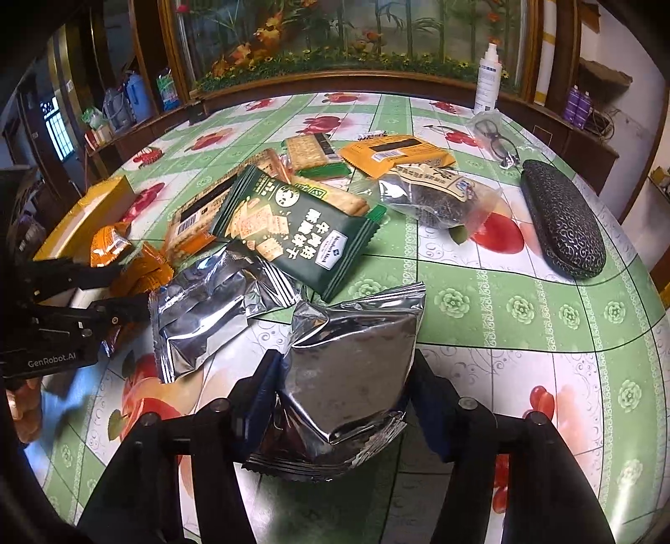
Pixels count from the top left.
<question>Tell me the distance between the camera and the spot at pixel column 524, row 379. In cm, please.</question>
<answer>11.1 cm</answer>
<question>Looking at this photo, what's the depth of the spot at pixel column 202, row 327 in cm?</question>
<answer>12.3 cm</answer>
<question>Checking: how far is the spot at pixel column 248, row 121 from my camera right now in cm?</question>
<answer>38.9 cm</answer>
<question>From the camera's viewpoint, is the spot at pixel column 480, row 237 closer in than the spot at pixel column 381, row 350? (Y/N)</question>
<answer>N</answer>
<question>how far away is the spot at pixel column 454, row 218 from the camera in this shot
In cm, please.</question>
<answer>15.3 cm</answer>
